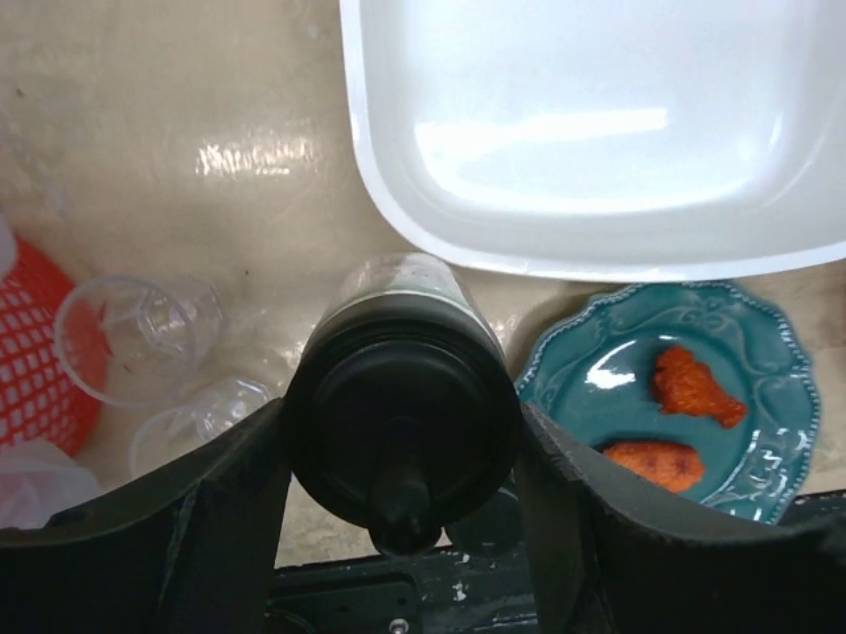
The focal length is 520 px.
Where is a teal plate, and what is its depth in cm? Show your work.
Position in the image: (588, 373)
Opposite edges: (656, 437), (737, 286)
Size in pixels = sqrt((737 - 656)^2 + (437 - 286)^2) = 171 px
True size: about 10.6 cm
Distance from the camera = focal length * true size / size in pixels = 520 * 10.6 / 171 = 32.2 cm
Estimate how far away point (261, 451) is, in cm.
11.2
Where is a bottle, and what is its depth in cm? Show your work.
Position in the image: (403, 416)
Opposite edges: (325, 316), (482, 503)
Size in pixels = sqrt((482 - 325)^2 + (503 - 316)^2) = 244 px
True size: about 6.5 cm
Distance from the camera = focal length * true size / size in pixels = 520 * 6.5 / 244 = 13.9 cm
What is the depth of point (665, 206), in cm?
30.7
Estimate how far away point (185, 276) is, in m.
0.301
